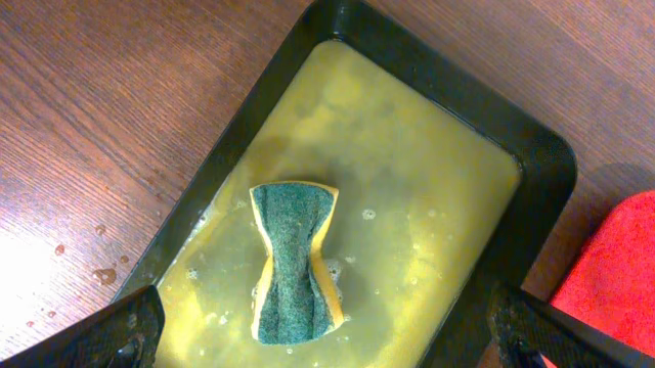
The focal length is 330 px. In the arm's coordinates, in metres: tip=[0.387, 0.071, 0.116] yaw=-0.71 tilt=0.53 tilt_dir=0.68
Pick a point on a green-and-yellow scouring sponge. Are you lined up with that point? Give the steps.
Green-and-yellow scouring sponge: at (295, 260)
Going straight down, the gripper lands at: (309, 255)
Error right in the image: about -0.007 m
Error up in the image: about -0.002 m
Image right, in the arm's axes = (cos(yaw), sin(yaw)) = (cos(-0.71), sin(-0.71)) = (0.758, -0.652)
Image up, in the arm's axes = (-sin(yaw), cos(yaw)) = (0.652, 0.758)
Move = error right * image right + error up * image up = -0.007 * (0.758, -0.652) + (-0.002) * (0.652, 0.758) = (-0.007, 0.003) m
Goal = tip + move = (0.387, 0.071) + (-0.007, 0.003) = (0.380, 0.074) m
Distance to move = sqrt((-0.007)^2 + 0.003^2) = 0.008 m
Lined up (within 0.02 m)? 0.008 < 0.02, so yes
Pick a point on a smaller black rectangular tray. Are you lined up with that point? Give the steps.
Smaller black rectangular tray: at (532, 153)
Going straight down, the gripper lands at: (309, 255)
Error right in the image: about 0.150 m
Error up in the image: about 0.065 m
Image right, in the arm's axes = (cos(yaw), sin(yaw)) = (cos(-0.71), sin(-0.71)) = (0.758, -0.652)
Image up, in the arm's axes = (-sin(yaw), cos(yaw)) = (0.652, 0.758)
Move = error right * image right + error up * image up = 0.150 * (0.758, -0.652) + 0.065 * (0.652, 0.758) = (0.156, -0.049) m
Goal = tip + move = (0.387, 0.071) + (0.156, -0.049) = (0.543, 0.022) m
Distance to move = sqrt(0.156^2 + (-0.049)^2) = 0.164 m
Lined up (within 0.02 m)? 0.164 >= 0.02, so no
